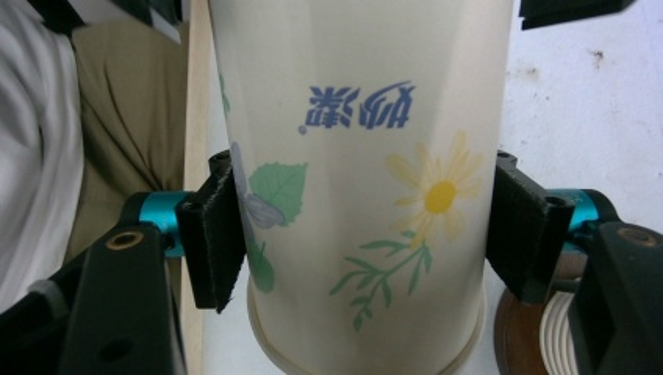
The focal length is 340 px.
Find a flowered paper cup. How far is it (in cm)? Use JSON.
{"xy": [355, 157], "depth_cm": 6.3}
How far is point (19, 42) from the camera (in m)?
0.264
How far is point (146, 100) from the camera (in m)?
0.303
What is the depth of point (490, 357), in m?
0.190
